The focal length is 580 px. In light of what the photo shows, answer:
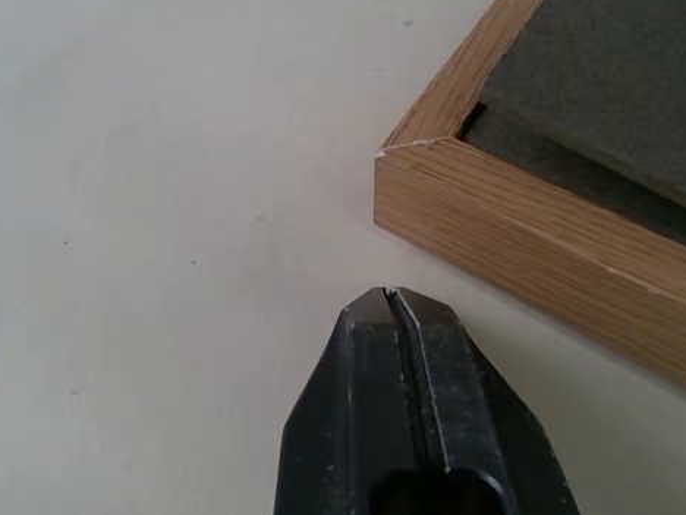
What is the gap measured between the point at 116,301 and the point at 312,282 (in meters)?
0.039

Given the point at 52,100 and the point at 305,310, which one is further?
the point at 52,100

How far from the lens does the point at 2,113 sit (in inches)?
5.38

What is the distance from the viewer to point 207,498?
0.092 meters

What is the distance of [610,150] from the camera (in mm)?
87

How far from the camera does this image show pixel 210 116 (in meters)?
0.134

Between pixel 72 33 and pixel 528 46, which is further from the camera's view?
pixel 72 33

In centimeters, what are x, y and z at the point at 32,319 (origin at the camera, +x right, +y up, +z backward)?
(-6.1, -1.2, -11.3)

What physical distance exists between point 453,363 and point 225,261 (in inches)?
2.52

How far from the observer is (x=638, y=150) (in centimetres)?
8.5

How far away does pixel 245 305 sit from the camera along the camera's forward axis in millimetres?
113

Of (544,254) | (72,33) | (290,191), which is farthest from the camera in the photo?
(72,33)

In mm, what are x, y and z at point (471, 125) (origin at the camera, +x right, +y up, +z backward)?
(24, 25, -109)

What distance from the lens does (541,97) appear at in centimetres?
9.7

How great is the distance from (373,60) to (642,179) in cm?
7.5

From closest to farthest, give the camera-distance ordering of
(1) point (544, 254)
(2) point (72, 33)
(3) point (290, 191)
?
(1) point (544, 254)
(3) point (290, 191)
(2) point (72, 33)

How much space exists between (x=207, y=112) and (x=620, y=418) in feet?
0.349

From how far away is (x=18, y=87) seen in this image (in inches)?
5.61

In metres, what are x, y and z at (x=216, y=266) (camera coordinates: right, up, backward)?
(-0.026, -0.002, -0.119)

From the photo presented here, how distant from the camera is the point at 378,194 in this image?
113 millimetres

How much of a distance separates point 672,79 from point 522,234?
0.034m

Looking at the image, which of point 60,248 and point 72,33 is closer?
point 60,248

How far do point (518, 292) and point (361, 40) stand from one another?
0.077 meters
